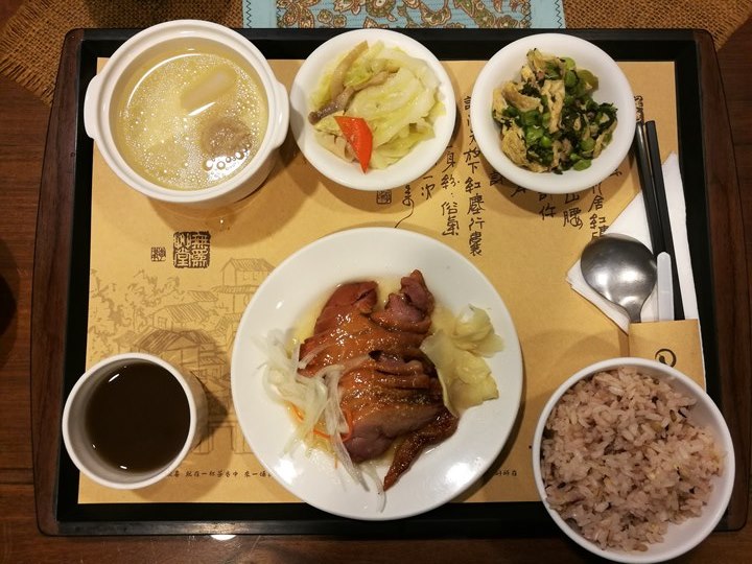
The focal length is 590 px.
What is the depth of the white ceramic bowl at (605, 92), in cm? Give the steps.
Edge pixels: (469, 113), (635, 113)
True span ≈ 11.0 cm
Apparent span = 635 − 469 = 166 px
Distance from the camera = focal length × true span ÷ apparent span = 590 × 11.0 ÷ 166 = 39.1 cm
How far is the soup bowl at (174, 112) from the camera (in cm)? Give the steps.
Edge pixels: (83, 112), (290, 112)
True span ≈ 13.1 cm
Apparent span = 290 − 83 = 207 px
Distance from the camera = focal length × true span ÷ apparent span = 590 × 13.1 ÷ 207 = 37.3 cm
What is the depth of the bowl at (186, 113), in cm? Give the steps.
Edge pixels: (83, 112), (289, 112)
True span ≈ 13.1 cm
Apparent span = 289 − 83 = 206 px
Distance from the camera = focal length × true span ÷ apparent span = 590 × 13.1 ÷ 206 = 37.5 cm
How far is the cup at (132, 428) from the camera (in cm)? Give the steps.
Edge pixels: (61, 419), (207, 419)
True span ≈ 9.0 cm
Apparent span = 207 − 61 = 146 px
Distance from the camera = focal length × true span ÷ apparent span = 590 × 9.0 ÷ 146 = 36.4 cm
